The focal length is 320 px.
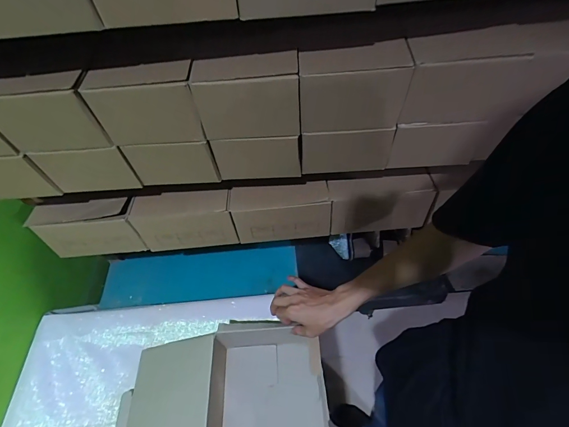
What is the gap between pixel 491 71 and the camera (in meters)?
0.394

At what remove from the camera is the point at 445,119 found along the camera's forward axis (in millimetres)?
456

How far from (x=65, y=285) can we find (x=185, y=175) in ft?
1.814

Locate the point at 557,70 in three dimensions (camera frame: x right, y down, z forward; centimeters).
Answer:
(34.4, -18.1, 40.4)

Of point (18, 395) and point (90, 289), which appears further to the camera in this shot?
point (90, 289)

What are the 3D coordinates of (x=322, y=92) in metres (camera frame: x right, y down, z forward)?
(0.050, -0.159, 0.417)

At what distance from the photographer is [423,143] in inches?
19.54

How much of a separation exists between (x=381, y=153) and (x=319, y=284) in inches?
19.87

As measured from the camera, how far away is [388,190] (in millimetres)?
603

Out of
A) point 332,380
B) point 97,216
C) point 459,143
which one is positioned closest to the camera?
point 459,143

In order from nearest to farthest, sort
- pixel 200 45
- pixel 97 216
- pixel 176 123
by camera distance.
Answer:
1. pixel 200 45
2. pixel 176 123
3. pixel 97 216

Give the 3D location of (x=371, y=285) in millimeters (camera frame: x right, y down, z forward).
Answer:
(140, 115, 514)

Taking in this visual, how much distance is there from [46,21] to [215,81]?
0.175 meters

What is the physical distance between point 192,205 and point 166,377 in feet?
1.180

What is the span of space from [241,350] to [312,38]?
0.592 meters

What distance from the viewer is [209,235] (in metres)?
0.652

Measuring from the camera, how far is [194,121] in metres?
0.439

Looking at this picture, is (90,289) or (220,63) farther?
(90,289)

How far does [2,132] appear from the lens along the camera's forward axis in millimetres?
438

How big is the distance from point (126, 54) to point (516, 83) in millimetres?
492

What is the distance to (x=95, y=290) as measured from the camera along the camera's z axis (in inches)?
35.32

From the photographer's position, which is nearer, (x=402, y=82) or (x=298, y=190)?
(x=402, y=82)

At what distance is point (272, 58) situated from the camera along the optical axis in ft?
1.329
